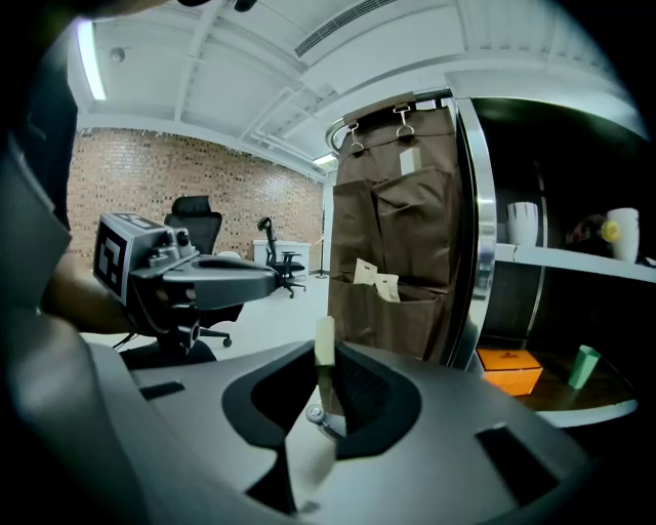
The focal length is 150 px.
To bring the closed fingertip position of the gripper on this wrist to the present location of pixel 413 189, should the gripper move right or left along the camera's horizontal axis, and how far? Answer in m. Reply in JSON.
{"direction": "right", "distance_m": 0.123}

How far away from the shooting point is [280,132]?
7.016 ft

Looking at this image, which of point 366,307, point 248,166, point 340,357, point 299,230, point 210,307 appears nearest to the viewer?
point 340,357

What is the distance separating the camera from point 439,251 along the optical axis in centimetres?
19.8

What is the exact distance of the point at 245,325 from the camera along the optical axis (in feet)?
4.322

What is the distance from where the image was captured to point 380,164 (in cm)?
25.6

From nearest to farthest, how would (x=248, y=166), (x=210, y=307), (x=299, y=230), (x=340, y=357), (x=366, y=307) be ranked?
(x=340, y=357), (x=210, y=307), (x=366, y=307), (x=248, y=166), (x=299, y=230)

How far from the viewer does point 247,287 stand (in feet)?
0.411

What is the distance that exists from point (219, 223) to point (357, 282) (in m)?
1.211

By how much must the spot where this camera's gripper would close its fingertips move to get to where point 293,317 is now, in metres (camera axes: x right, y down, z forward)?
(-0.360, 0.546, 1.469)

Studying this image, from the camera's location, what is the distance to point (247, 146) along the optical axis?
2.216 meters

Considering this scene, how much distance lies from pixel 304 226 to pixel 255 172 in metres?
1.510

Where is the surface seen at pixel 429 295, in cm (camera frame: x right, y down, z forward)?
(16.7, 5.7, 22.4)

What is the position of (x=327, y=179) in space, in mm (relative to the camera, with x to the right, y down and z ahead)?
(-13, -1976, 3496)

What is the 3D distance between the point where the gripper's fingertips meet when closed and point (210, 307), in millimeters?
93

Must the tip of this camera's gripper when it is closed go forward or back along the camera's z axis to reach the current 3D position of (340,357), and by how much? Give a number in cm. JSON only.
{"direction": "back", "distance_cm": 2.1}

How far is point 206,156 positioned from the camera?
1825 mm

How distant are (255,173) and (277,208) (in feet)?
2.563

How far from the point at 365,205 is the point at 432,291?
7.18 inches

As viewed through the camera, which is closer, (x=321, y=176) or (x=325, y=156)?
(x=325, y=156)

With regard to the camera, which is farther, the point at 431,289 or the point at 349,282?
the point at 349,282

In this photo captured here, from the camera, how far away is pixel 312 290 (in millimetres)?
2513

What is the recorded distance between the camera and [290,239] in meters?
3.212

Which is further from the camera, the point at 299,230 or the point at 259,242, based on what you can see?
the point at 299,230

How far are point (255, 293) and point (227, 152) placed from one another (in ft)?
10.389

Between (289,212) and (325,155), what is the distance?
1.379 metres

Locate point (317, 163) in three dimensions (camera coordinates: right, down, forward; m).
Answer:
(-0.233, -2.117, 3.015)
